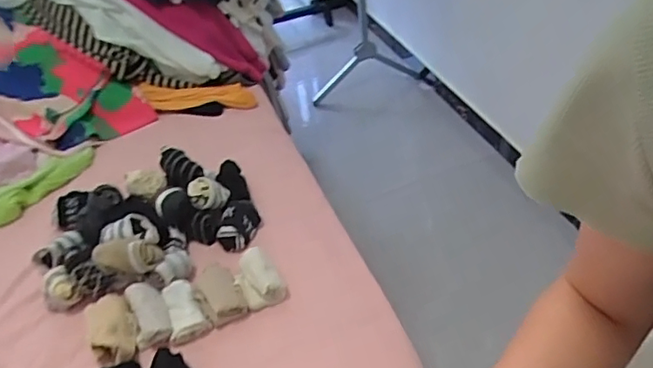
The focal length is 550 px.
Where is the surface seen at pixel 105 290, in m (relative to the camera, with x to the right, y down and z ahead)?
(-0.372, 0.180, 0.928)

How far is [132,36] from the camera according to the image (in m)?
1.36

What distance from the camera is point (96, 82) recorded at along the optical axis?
128.4 cm

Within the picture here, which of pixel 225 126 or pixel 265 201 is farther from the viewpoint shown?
pixel 225 126

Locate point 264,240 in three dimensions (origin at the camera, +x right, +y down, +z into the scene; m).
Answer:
(-0.110, 0.099, 0.974)

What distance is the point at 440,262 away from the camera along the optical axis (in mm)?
1998

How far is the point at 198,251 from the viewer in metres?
1.02

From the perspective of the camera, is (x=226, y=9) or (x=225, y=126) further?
(x=226, y=9)

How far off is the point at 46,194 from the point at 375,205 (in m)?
1.04

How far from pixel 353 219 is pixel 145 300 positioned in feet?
3.44

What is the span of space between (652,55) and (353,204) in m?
1.63

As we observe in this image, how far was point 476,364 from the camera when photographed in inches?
77.02

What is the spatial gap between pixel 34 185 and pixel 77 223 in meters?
0.19

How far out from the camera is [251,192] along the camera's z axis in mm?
1093

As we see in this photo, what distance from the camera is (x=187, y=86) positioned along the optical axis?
1.40 metres

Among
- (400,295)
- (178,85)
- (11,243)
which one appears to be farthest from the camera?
(400,295)

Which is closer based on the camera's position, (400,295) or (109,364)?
(109,364)

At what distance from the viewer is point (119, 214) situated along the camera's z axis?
97.7cm

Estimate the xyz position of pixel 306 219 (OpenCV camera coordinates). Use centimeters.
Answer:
(-4.0, 6.8, 106.5)

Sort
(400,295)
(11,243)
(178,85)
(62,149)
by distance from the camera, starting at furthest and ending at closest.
(400,295)
(178,85)
(62,149)
(11,243)

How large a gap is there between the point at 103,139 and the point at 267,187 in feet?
1.44

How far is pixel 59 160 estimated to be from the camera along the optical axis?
48.00 inches

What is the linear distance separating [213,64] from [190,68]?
0.195 ft
